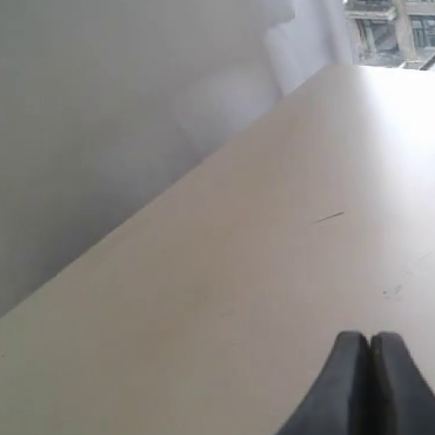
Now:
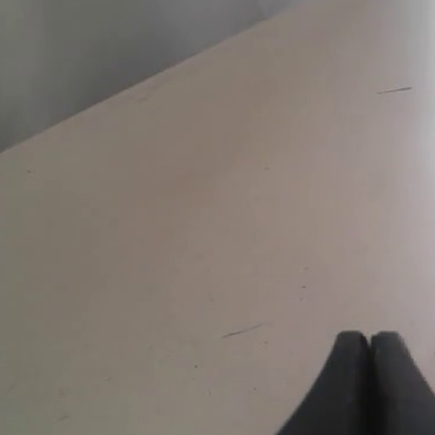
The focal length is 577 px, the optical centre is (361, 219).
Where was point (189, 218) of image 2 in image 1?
[164, 377]
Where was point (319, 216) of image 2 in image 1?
[282, 355]
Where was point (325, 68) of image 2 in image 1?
[265, 203]
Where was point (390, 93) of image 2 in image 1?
[327, 220]
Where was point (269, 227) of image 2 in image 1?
[239, 374]
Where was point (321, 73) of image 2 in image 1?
[263, 208]
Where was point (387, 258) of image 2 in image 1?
hidden
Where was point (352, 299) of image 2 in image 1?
hidden
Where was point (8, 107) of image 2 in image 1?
out of view
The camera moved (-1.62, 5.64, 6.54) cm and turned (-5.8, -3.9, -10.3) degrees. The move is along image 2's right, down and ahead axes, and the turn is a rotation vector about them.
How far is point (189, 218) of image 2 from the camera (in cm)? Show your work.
Same point in image 1: (164, 377)
Lens distortion: small
Without the rotation = (164, 377) rotated by (5.8, 3.9, 10.3) degrees = (191, 281)
Disparity in y = 281 - 218 = 63 px
Pixels from centre = 281 - 219 = 62 px
Depth = (focal length * move down - pixels from centre * move ahead) / disparity = (577 * 5.64 - 62 * 6.54) / 63 = (3254.28 - 405.48) / 63 = 2848.8 / 63 = 45.2 cm
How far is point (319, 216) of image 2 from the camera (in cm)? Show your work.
Same point in image 1: (282, 355)
Lens distortion: small
Without the rotation = (282, 355) rotated by (5.8, 3.9, 10.3) degrees = (305, 282)
Disparity in y = 282 - 216 = 66 px
Pixels from centre = 282 - 219 = 63 px
Depth = (focal length * move down - pixels from centre * move ahead) / disparity = (577 * 5.64 - 63 * 6.54) / 66 = (3254.28 - 412.02) / 66 = 2842.26 / 66 = 43.1 cm
